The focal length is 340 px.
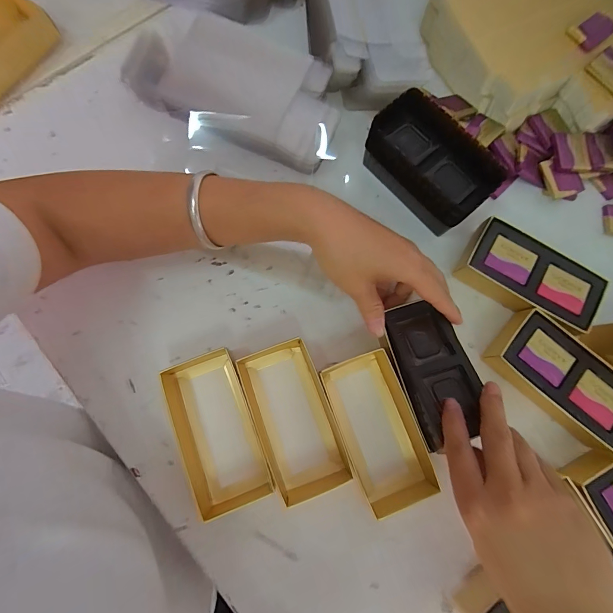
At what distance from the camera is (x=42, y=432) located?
8.96 inches

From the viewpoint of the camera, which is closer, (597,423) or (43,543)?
(43,543)

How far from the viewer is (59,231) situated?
0.786ft

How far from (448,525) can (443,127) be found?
13.13 inches

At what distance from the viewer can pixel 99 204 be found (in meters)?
0.236

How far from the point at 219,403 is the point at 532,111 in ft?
1.361

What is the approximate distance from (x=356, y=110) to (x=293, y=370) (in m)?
0.273

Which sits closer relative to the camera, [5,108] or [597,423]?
[597,423]

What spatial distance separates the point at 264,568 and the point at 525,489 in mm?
201

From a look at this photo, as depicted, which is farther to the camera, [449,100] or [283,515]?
[449,100]

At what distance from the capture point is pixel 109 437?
0.283m

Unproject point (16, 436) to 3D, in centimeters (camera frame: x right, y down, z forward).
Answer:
(-17.7, 7.9, 20.9)

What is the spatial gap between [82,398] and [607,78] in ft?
1.804

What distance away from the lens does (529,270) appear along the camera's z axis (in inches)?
11.64

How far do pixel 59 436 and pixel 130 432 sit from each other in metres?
0.053

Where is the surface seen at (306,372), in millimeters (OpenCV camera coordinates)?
(0, 58, 302)

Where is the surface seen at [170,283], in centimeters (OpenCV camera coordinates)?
(-12.4, -2.1, 31.3)

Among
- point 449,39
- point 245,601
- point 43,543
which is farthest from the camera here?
point 449,39

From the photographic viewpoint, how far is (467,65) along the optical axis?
344 millimetres

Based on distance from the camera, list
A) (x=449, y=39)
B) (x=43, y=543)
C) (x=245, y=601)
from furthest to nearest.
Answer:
1. (x=449, y=39)
2. (x=245, y=601)
3. (x=43, y=543)

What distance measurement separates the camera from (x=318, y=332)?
0.308 meters

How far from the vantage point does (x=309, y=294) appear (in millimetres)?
314

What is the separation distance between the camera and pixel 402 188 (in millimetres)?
318
